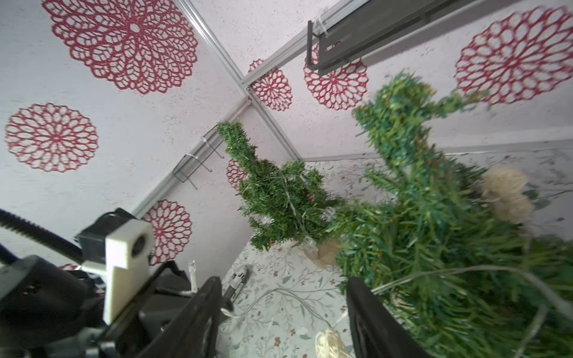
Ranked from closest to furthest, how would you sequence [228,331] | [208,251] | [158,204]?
[228,331] < [158,204] < [208,251]

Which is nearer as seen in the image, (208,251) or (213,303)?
(213,303)

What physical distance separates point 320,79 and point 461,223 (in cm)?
59.0

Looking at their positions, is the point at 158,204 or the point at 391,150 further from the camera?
the point at 158,204

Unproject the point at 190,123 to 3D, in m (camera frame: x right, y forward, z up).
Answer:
(-0.346, 0.740, 0.180)

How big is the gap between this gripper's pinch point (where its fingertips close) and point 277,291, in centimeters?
54.2

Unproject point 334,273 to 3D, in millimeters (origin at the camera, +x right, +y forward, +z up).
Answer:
(126, 505, -230)

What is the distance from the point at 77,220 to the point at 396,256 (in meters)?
0.79

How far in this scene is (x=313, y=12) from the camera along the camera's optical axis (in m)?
0.51

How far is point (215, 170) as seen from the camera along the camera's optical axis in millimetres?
797

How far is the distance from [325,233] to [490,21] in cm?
47.1

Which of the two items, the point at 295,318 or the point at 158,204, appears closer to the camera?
the point at 295,318

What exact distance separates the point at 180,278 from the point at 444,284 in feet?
0.81

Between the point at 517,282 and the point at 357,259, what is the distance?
0.355 feet

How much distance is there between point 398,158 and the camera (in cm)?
13.8

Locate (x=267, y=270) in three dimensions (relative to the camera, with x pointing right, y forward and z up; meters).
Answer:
(-0.054, 0.647, -0.288)

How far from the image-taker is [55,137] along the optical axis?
0.53 metres

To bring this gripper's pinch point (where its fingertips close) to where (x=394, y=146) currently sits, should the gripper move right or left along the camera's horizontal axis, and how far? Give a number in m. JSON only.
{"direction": "right", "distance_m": 0.073}

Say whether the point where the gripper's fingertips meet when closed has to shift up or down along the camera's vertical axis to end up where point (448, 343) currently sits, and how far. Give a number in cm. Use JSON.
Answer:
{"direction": "down", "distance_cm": 7.5}

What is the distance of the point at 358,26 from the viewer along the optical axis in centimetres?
42.5

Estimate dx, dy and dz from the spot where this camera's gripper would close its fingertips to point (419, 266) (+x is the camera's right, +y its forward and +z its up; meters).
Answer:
(0.103, 0.058, -0.014)

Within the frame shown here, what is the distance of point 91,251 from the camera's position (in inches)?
6.37

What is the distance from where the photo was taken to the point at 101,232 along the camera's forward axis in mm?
160

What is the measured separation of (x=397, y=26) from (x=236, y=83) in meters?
0.64

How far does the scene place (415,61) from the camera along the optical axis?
466mm

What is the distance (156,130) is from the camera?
675mm

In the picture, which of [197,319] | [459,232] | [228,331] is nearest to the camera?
[197,319]
